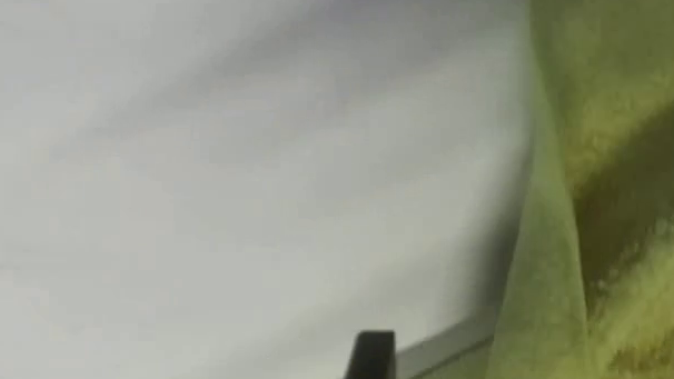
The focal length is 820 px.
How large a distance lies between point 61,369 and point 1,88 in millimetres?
85

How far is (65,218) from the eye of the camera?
24.4cm

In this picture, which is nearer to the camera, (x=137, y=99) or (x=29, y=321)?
(x=137, y=99)

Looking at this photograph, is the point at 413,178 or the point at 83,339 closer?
the point at 413,178

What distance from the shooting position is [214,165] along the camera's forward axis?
234mm

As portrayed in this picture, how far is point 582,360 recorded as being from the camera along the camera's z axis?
22.4 cm

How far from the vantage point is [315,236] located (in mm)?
237

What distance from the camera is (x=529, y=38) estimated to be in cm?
21.4

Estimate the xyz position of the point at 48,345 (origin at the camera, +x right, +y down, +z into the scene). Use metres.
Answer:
(-0.085, 0.047, 0.257)

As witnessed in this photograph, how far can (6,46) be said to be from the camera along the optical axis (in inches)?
9.08

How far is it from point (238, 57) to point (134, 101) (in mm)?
31

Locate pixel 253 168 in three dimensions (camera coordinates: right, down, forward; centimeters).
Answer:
(-2.3, -0.6, 23.3)

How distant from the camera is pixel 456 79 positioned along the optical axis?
0.720ft

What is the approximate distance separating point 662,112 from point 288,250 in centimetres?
11.2

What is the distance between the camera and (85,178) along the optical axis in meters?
0.240

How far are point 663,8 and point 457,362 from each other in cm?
11.7

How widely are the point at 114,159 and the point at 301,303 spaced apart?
0.215ft

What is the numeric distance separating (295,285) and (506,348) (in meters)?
0.065

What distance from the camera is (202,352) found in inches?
9.95

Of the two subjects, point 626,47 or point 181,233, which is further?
point 181,233

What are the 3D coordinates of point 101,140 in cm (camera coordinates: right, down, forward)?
(-6.3, -1.3, 23.6)
